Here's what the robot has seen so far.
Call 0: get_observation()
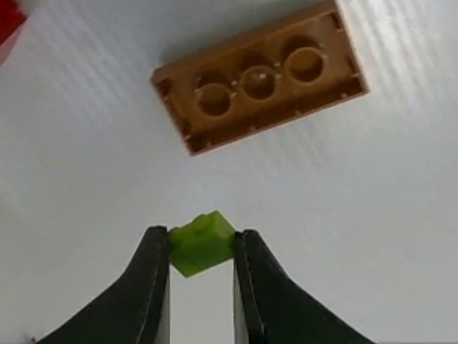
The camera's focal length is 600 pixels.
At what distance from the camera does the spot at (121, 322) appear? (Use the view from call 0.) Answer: 8.7 cm
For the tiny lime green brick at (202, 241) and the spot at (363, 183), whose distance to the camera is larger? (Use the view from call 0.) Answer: the spot at (363, 183)
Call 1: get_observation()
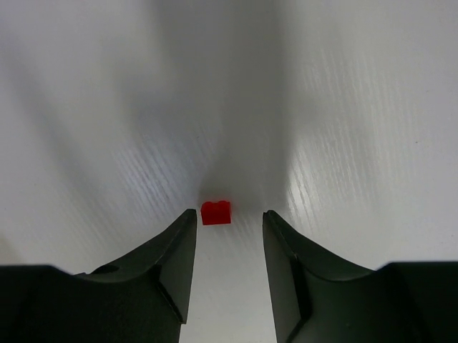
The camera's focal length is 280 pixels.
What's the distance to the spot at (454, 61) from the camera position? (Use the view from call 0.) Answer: 19.8 cm
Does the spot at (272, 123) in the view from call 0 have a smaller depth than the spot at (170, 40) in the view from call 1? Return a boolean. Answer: false
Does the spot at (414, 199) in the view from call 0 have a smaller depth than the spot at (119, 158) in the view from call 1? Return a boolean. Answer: false
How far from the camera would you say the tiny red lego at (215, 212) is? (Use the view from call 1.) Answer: 15.4 cm
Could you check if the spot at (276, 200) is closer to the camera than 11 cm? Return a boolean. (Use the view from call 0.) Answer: false
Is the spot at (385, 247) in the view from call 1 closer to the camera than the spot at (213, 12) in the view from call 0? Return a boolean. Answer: true
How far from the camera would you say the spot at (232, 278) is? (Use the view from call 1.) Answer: 17.6 cm
